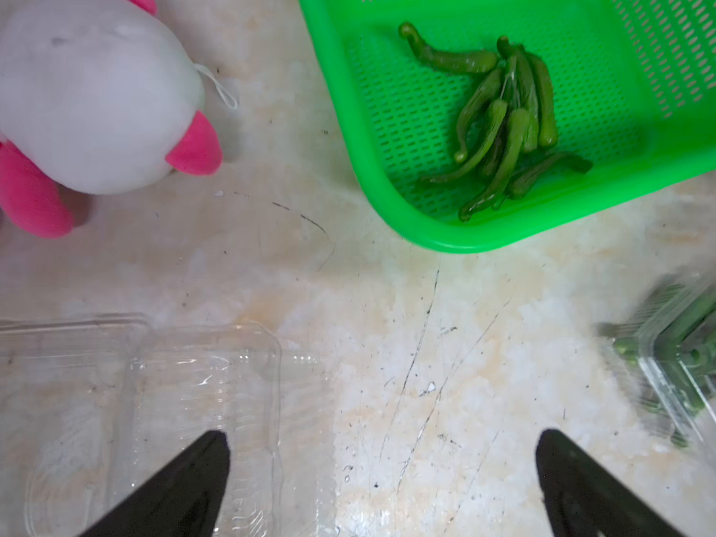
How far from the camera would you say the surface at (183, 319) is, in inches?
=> Around 9.7 in.
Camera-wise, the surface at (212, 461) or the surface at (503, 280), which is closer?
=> The surface at (212, 461).
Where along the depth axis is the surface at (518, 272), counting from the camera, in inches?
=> Around 11.2 in.
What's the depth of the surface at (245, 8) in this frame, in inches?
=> Around 11.5 in.
